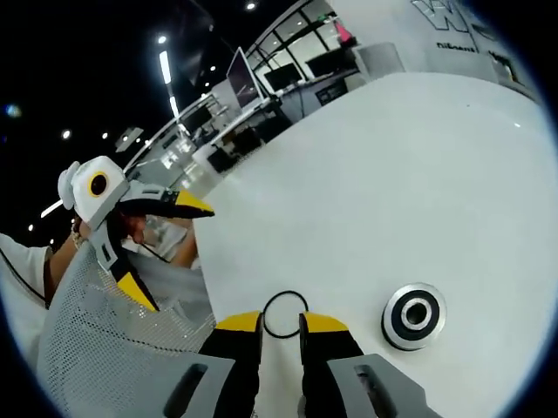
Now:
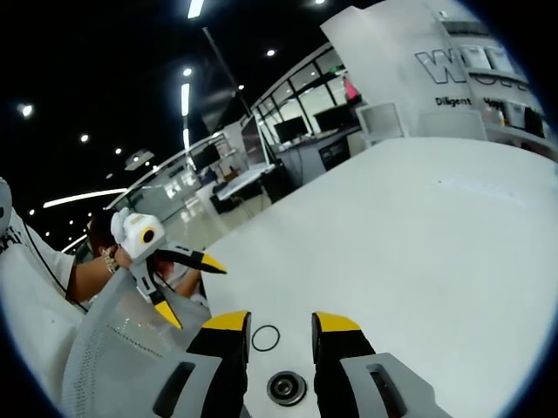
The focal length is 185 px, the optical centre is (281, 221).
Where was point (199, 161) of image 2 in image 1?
[190, 124]
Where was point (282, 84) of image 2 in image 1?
[267, 36]
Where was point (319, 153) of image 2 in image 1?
[316, 96]
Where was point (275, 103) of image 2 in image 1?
[262, 56]
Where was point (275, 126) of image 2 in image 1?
[266, 75]
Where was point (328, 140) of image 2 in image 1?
[324, 83]
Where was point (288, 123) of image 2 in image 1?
[278, 71]
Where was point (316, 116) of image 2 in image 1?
[308, 63]
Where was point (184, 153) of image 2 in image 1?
[174, 121]
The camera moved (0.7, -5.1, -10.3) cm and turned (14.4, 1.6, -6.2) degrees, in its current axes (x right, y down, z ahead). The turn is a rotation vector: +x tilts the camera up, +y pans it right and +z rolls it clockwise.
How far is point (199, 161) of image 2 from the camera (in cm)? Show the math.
In image 1: (190, 124)
Lens distortion: too large to triangulate
Estimated depth ≈ 322.5 cm
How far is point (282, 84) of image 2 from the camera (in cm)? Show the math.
In image 1: (267, 36)
Lens distortion: too large to triangulate
Estimated depth ≈ 322.4 cm
